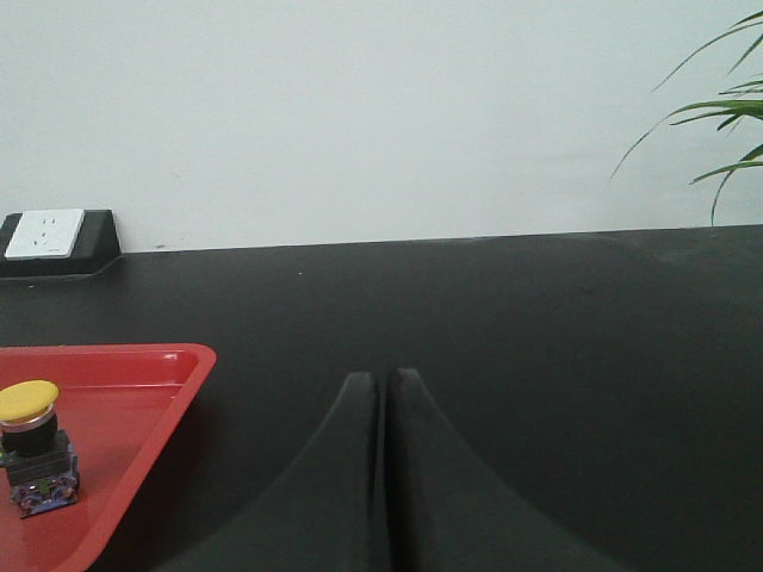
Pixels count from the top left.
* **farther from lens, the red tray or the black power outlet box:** The black power outlet box
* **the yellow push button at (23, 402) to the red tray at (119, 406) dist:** 13cm
